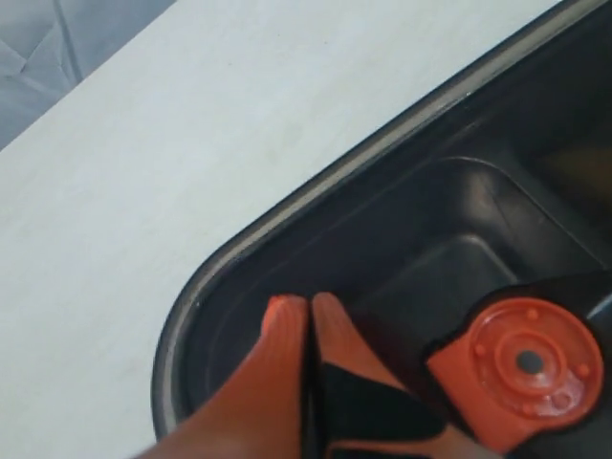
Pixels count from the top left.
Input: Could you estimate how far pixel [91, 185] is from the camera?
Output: 26.6 cm
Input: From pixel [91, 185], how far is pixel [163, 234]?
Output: 6.4 cm
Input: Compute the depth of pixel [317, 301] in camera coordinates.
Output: 11.2 cm
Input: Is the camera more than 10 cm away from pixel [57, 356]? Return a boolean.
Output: true
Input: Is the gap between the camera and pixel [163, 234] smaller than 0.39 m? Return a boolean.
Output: true
